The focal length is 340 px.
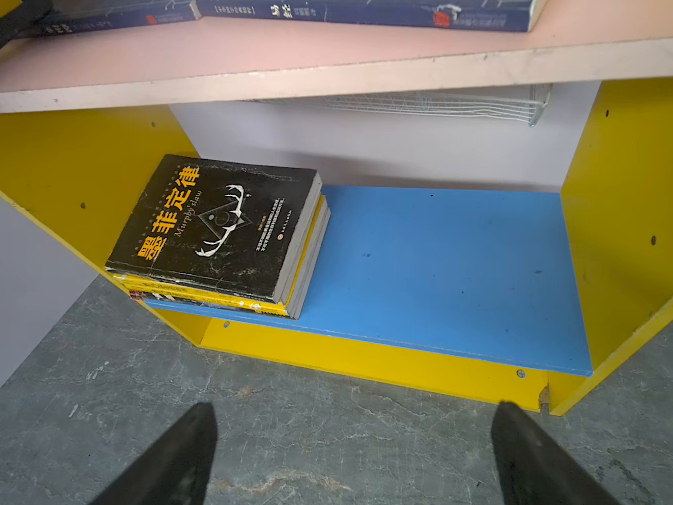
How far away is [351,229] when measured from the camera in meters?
0.429

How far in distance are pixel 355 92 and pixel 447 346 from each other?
26.0cm

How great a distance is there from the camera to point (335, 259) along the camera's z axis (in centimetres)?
40.9

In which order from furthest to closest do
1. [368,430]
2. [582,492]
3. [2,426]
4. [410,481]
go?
1. [2,426]
2. [368,430]
3. [410,481]
4. [582,492]

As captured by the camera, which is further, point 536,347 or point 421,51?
point 536,347

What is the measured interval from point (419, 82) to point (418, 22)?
0.024 meters

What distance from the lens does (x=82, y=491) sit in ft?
1.564

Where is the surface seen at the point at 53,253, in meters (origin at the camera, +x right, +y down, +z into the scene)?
(-0.512, 0.000, 0.639)

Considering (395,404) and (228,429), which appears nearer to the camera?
(395,404)

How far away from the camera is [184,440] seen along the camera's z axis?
0.271 ft

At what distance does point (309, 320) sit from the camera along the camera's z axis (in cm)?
37.3

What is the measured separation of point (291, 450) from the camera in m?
0.443

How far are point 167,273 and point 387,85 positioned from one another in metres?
0.313

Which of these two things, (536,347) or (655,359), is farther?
(655,359)

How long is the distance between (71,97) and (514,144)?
502 millimetres

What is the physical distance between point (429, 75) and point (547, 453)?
0.376 ft

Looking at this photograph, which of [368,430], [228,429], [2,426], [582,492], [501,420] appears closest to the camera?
[582,492]

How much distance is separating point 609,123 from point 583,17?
8.70 inches

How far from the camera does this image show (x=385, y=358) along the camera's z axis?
0.468 meters

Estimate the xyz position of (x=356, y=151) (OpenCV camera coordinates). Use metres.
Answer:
(0.039, -0.173, 0.601)

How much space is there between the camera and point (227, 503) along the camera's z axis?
0.428 meters

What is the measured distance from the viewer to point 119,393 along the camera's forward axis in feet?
1.780

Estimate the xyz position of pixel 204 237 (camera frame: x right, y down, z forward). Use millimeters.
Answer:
(-142, -17, 373)
